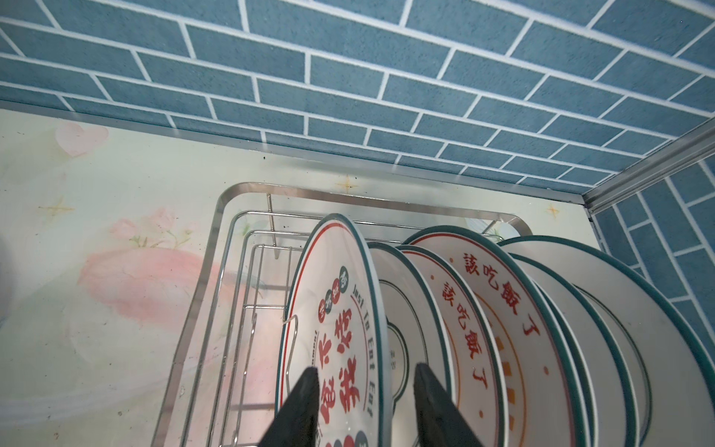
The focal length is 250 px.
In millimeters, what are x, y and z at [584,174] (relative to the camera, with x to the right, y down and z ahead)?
(412, -105, 469)

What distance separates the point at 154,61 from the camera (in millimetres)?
289

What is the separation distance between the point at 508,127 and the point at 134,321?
516 mm

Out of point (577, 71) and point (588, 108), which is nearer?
point (577, 71)

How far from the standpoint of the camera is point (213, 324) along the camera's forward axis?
0.268 metres

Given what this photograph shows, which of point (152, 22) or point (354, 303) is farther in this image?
point (152, 22)

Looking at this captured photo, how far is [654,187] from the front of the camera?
44.3 cm

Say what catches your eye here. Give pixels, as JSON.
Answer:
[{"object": "plates", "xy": [603, 309]}]

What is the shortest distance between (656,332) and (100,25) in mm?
520

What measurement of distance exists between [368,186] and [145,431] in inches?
13.72

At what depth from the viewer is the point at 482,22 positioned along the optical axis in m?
0.257

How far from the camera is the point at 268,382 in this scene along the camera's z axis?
258 mm

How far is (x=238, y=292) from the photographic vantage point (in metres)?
0.286

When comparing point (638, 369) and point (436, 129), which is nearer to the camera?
point (638, 369)

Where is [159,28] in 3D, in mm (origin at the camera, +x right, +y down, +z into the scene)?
(-212, -199, 261)

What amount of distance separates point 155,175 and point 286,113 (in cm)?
18.3

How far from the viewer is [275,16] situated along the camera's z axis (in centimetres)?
25.2

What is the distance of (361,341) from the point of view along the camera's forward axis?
0.112 metres
